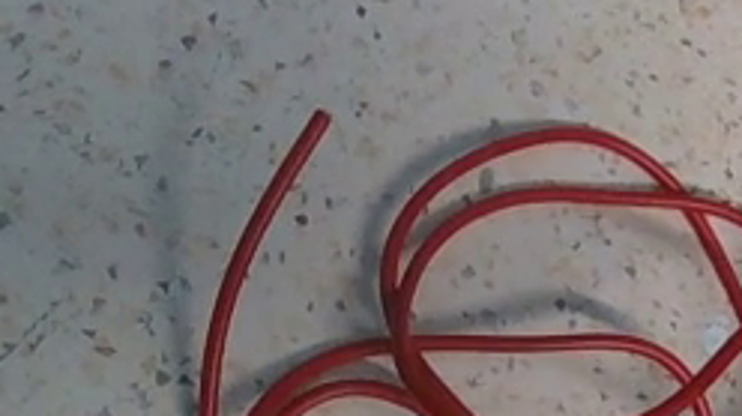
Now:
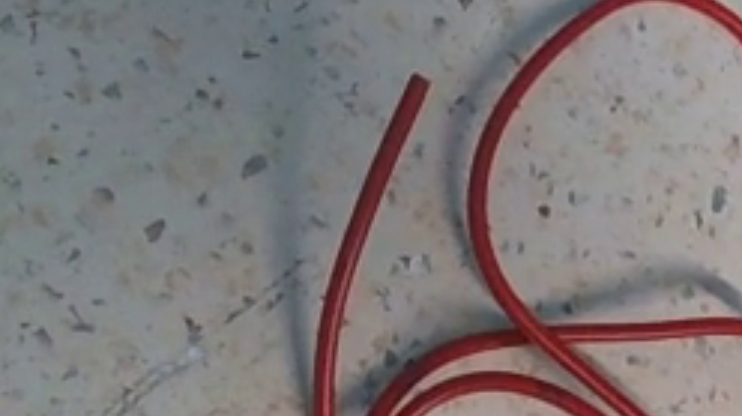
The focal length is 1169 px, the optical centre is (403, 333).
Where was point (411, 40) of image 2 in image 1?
[138, 86]
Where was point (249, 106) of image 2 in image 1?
out of view
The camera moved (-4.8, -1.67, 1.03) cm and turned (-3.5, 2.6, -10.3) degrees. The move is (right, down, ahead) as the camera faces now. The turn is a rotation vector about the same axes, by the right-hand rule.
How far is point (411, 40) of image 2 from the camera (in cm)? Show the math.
Match in image 1: (138, 86)
Lens distortion: small
Without the rotation = (138, 86) rotated by (3.5, -2.6, 10.3) degrees = (134, -42)
Parallax in x = 134 - 411 = -277 px
Pixels from centre = 134 - 403 = -269 px
Depth = (focal length · move right - pixels from centre · move ahead) / parallax = (1169 · (-4.8) - (-269) · 1.03) / (-277) = (-5611.2 - (-277.07)) / (-277) = -5334.13 / (-277) = 19.3 cm
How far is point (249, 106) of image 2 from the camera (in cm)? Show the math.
Match in image 1: out of view, so can't triangulate
Depth ≈ 17.8 cm
